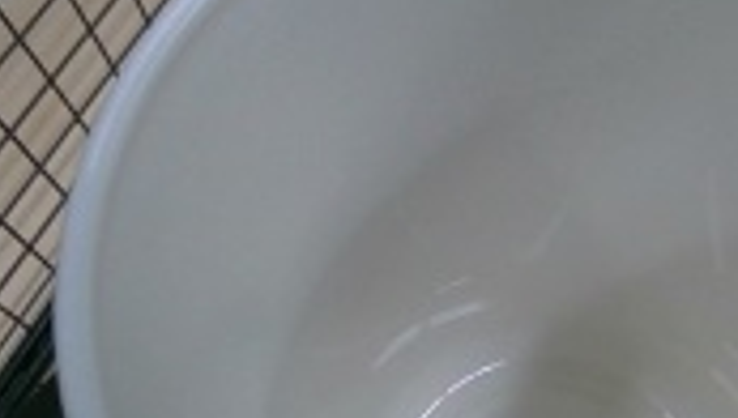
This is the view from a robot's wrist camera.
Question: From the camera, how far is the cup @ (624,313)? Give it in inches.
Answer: 4.0 in.

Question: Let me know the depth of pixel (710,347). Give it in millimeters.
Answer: 96 mm.

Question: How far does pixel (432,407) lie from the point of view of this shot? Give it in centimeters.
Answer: 11.0 cm.

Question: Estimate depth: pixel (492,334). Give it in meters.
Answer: 0.109 m.

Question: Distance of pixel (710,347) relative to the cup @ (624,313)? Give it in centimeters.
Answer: 1.1 cm.

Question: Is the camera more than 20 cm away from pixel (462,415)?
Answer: No.

